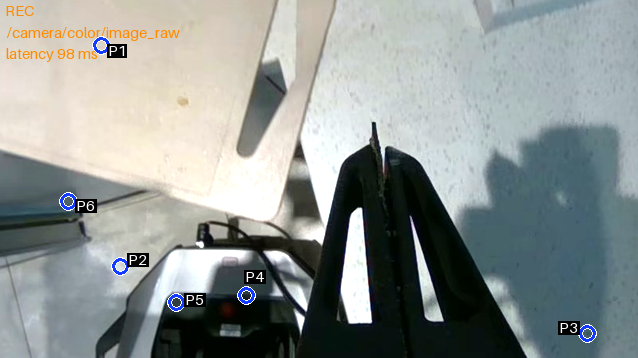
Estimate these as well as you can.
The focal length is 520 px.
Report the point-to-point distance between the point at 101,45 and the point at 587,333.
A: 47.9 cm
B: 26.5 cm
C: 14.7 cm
A: 47.9 cm
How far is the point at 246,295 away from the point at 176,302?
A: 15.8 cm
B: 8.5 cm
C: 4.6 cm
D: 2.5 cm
A: 15.8 cm
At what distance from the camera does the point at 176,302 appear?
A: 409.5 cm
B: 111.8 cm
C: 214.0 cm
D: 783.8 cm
B: 111.8 cm
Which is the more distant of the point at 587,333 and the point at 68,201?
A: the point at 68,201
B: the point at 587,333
A: the point at 68,201
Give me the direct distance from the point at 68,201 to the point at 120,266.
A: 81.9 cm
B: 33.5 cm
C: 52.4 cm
B: 33.5 cm
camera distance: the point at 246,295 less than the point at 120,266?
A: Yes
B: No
A: Yes
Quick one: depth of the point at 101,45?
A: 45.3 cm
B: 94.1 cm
A: 45.3 cm
